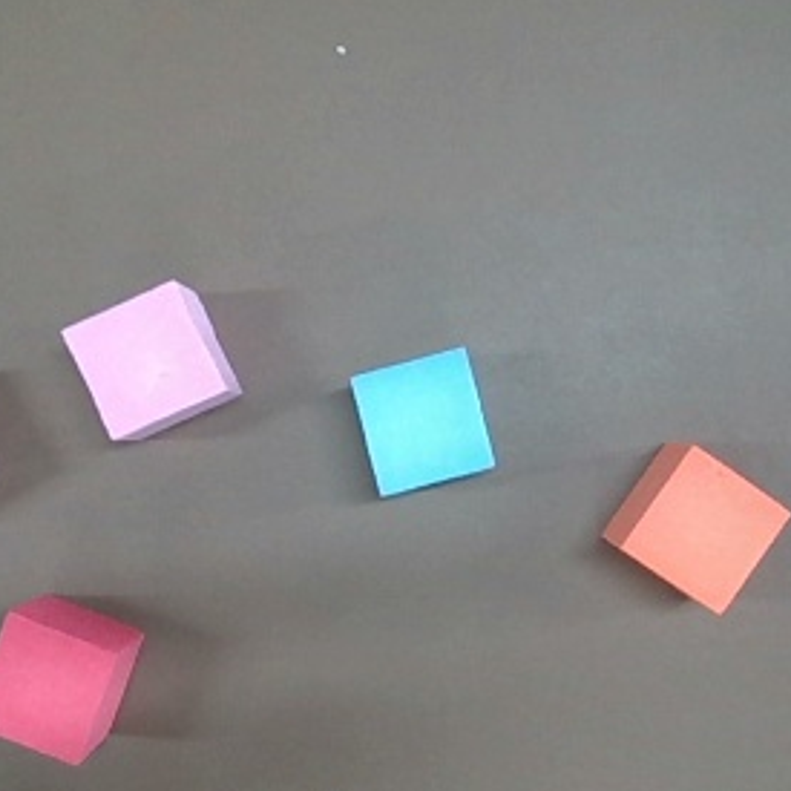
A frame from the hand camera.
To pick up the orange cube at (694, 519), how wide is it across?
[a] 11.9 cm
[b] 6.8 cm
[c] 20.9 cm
[b]
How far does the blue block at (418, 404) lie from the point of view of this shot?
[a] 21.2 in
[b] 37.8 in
[a]
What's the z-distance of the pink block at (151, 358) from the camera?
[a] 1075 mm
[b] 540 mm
[b]
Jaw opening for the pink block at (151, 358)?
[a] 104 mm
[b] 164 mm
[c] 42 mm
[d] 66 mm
[d]
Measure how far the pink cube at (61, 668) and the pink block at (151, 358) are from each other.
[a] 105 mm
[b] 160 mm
[b]
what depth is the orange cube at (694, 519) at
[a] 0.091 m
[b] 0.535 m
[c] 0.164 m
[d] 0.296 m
[b]
